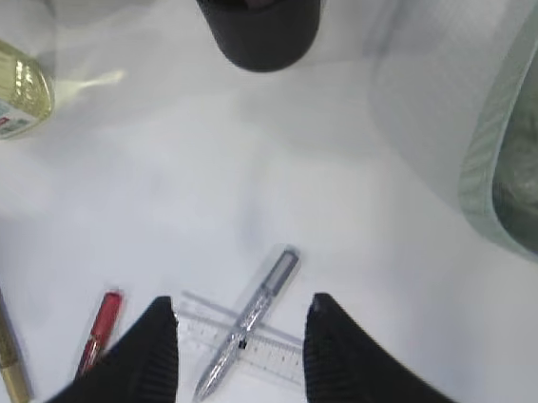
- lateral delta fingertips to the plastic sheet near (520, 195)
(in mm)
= right by 190
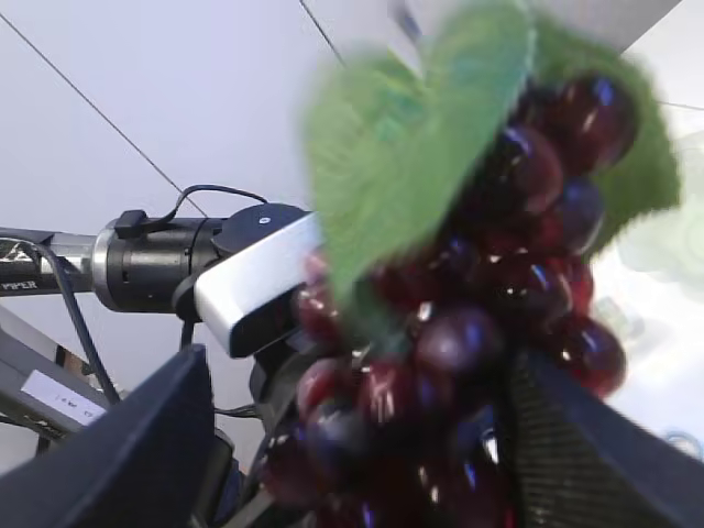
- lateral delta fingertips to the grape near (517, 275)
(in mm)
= right by 35
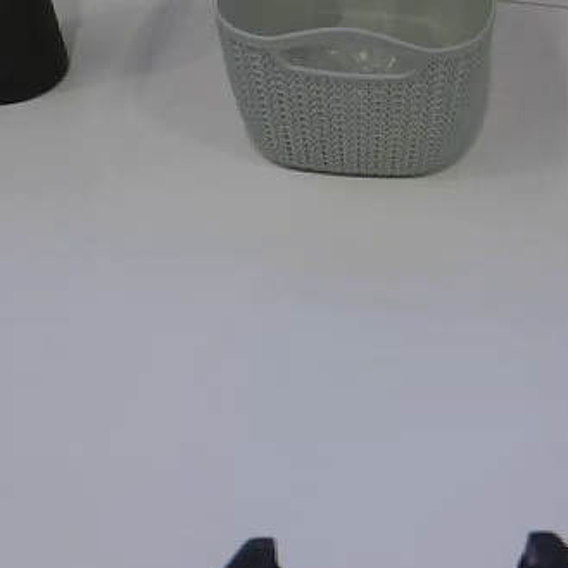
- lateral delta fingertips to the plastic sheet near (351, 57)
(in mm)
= left by 16
